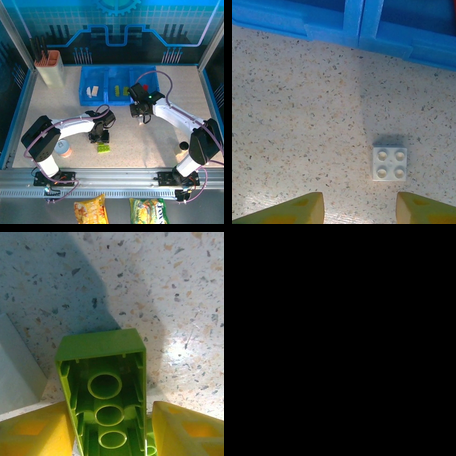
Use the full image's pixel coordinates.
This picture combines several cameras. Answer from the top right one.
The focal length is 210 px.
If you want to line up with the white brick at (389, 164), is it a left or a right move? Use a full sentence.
To bring the tool in line with the white brick at (389, 164), nudge it right.
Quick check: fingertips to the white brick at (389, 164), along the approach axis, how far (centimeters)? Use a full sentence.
Looking down the gripper's axis, the fingertips are behind the white brick at (389, 164) by 9.0 centimeters.
